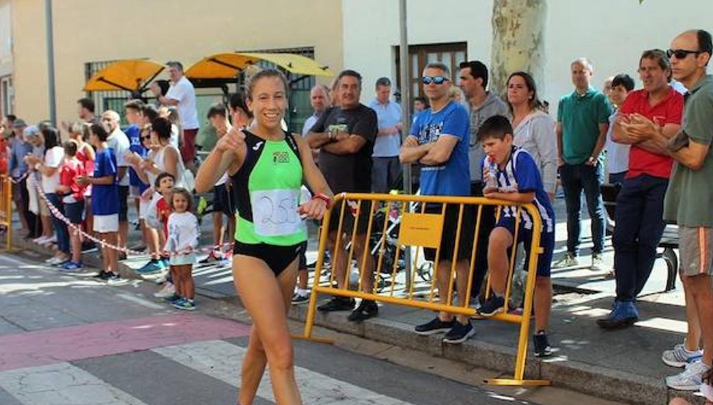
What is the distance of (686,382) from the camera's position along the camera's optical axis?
230 inches

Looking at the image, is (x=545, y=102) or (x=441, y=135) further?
(x=545, y=102)

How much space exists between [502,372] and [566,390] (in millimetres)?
617

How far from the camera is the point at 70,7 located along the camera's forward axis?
26.2 m

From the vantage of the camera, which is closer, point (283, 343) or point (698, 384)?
point (283, 343)

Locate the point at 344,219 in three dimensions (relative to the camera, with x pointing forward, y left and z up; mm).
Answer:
(8844, 105, -149)

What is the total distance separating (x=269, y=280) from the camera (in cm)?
502

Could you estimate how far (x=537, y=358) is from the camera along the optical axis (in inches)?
268

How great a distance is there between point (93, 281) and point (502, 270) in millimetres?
6210

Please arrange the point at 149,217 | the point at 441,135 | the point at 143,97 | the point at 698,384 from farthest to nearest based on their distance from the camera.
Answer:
1. the point at 143,97
2. the point at 149,217
3. the point at 441,135
4. the point at 698,384

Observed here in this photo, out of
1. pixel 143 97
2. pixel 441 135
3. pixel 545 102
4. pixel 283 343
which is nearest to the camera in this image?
pixel 283 343

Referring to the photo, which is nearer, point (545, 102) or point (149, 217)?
point (545, 102)

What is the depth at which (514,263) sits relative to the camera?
23.6ft

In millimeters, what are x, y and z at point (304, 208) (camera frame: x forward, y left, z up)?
(5122, 268, -34)

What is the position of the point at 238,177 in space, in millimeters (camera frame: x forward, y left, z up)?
(5173, 609, 128)

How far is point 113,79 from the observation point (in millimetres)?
18984

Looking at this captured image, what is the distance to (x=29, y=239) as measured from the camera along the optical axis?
50.1ft

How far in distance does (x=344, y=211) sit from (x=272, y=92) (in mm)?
3480

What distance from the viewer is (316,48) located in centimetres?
2162

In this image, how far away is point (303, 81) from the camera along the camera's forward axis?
2128 centimetres

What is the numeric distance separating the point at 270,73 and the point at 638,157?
3132mm

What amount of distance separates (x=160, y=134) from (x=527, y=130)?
4.92 meters

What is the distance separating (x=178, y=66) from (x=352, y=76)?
6671 mm
